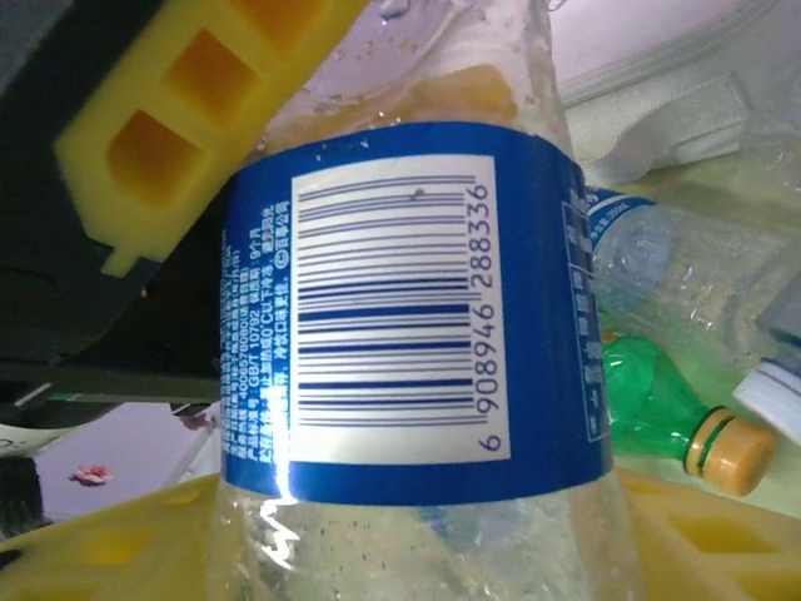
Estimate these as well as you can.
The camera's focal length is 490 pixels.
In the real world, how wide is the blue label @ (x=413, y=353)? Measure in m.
0.055 m.

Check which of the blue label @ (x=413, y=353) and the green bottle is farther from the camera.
The green bottle.

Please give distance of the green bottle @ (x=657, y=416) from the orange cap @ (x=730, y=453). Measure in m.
0.029 m.

